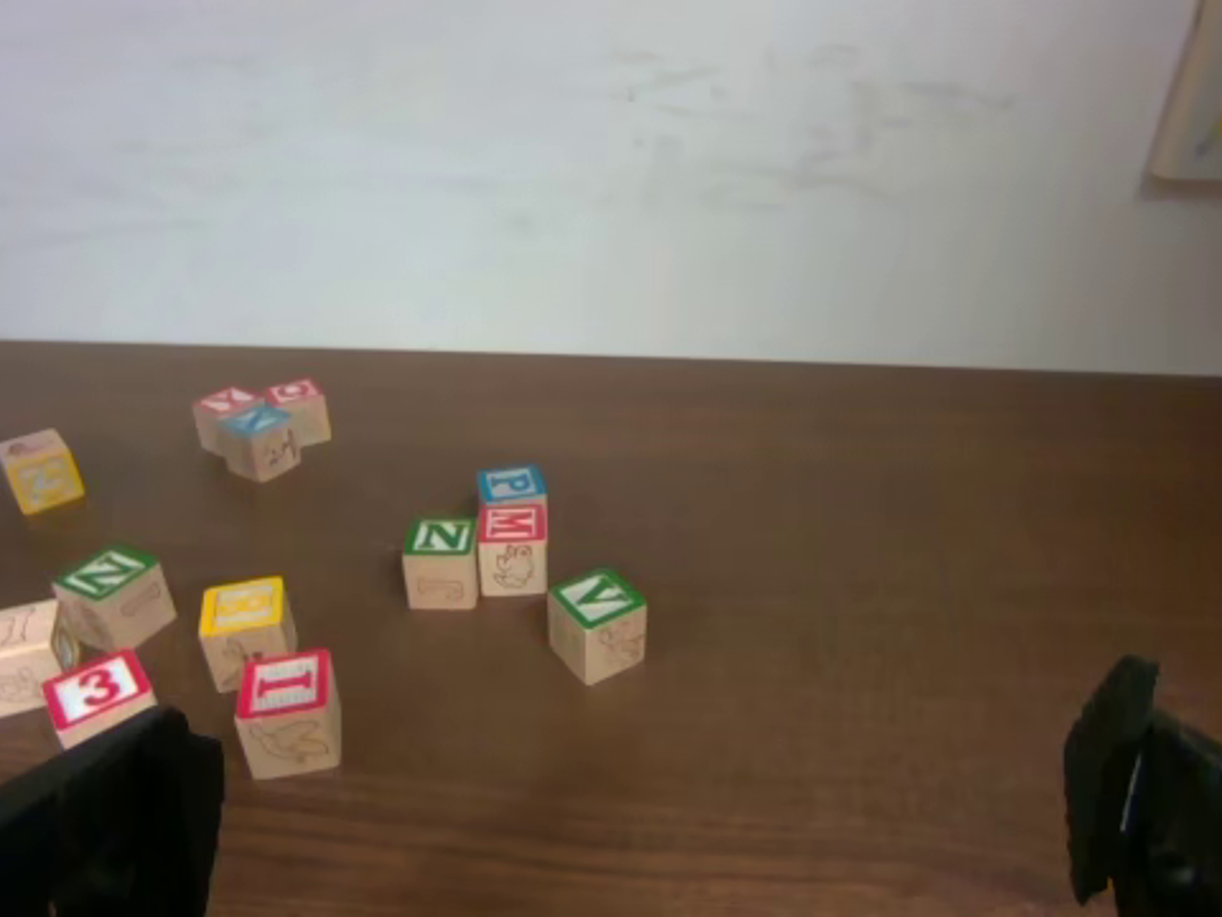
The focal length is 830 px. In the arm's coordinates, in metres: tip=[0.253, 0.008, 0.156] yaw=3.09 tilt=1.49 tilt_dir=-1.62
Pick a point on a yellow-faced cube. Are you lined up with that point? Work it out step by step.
Yellow-faced cube: at (39, 467)
Spot straight below the gripper: below the picture
Gap right in the picture ~ -0.299 m
Gap up in the picture ~ 0.304 m
Picture right, in the arm's axes = (cos(yaw), sin(yaw)) = (cos(3.09), sin(3.09)) = (-0.999, 0.052)
Picture up, in the arm's axes = (-sin(yaw), cos(yaw)) = (-0.052, -0.999)
Move = gap right * picture right + gap up * picture up = -0.299 * (-0.999, 0.052) + 0.304 * (-0.052, -0.999) = (0.283, -0.319) m
Target = tip + move = (0.253, 0.008) + (0.283, -0.319) = (0.536, -0.311) m
Length of the move = sqrt(0.283**2 + (-0.319)**2) = 0.426 m
Lined up (within 0.02 m)? 0.426 >= 0.02, so no
